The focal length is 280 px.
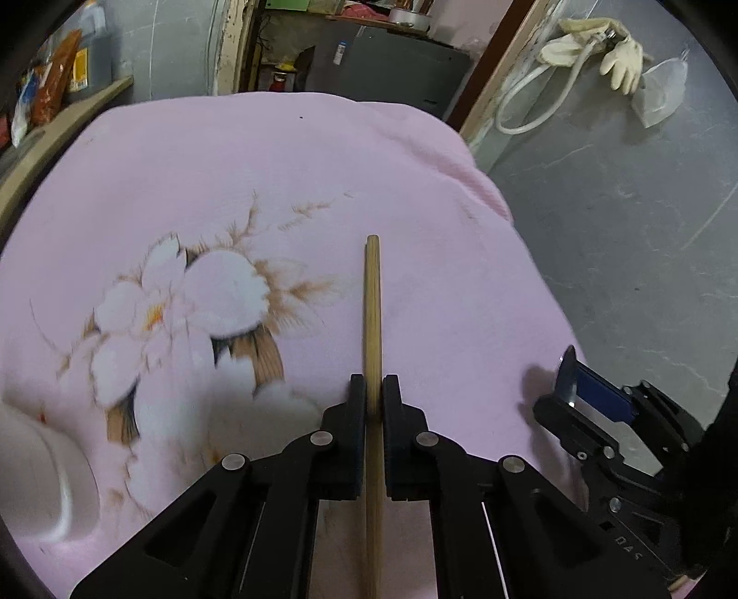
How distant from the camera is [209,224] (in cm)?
14.2

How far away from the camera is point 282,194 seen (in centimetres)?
17.2

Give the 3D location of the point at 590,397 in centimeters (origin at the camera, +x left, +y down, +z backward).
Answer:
(-13.4, 5.3, -12.8)

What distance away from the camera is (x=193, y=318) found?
4.50 inches

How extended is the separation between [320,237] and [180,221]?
0.09 m

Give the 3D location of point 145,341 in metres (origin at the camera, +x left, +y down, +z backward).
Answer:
(0.104, 0.014, -0.100)

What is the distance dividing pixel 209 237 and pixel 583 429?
221mm

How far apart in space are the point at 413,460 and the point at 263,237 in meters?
0.14

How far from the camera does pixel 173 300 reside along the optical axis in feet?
0.38

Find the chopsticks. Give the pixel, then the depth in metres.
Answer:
(372,295), 0.150 metres

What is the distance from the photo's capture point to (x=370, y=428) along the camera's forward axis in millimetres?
112

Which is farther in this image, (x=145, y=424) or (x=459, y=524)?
(x=145, y=424)

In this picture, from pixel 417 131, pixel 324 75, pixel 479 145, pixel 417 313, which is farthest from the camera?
pixel 324 75

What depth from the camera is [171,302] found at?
113 millimetres

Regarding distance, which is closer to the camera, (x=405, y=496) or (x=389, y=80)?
(x=405, y=496)

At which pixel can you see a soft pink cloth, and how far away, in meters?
[322,175], 0.194 meters

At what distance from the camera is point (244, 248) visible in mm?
142

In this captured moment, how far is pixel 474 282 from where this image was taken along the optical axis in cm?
18.3

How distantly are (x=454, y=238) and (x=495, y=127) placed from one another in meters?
0.70
